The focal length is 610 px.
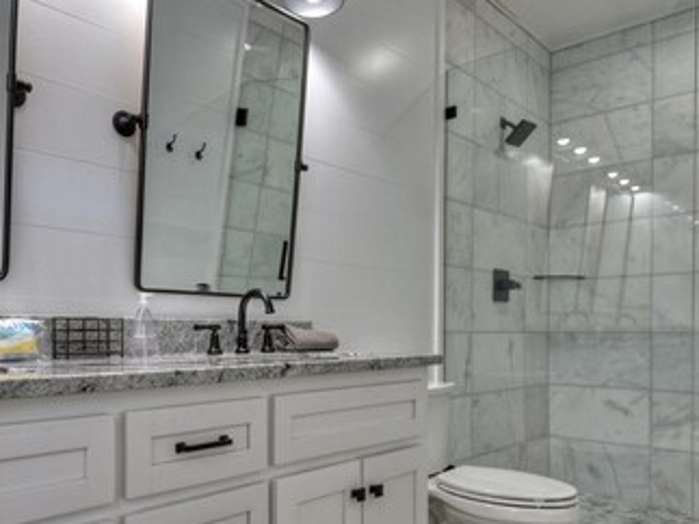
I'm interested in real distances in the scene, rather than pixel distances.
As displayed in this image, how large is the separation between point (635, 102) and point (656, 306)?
1.05 m

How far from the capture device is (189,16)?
5.94ft

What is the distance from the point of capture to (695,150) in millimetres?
3189

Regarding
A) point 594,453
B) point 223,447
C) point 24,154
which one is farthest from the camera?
point 594,453

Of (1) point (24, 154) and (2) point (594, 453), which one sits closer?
(1) point (24, 154)

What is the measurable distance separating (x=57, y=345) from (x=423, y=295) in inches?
63.8

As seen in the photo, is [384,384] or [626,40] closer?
[384,384]

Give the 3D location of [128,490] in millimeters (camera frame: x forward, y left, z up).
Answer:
(1024, 398, -411)

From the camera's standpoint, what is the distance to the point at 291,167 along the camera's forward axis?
6.90ft

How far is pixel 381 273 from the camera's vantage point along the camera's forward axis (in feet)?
8.11

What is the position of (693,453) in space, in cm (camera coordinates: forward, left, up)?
(303, -164, -94)

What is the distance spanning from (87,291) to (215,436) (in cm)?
59

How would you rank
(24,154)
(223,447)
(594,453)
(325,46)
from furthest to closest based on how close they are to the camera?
(594,453)
(325,46)
(24,154)
(223,447)

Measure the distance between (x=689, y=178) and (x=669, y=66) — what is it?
0.58 metres

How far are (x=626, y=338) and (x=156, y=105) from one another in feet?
8.63

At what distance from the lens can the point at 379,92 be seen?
8.30ft

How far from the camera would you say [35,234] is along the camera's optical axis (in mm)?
1431

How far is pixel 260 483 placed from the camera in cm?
127

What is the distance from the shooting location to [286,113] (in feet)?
6.92

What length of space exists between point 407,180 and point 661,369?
1.66 m

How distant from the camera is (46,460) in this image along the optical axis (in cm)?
92

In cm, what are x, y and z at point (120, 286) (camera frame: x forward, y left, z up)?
(159, 62, -7)

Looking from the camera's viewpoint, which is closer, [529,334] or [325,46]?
[325,46]
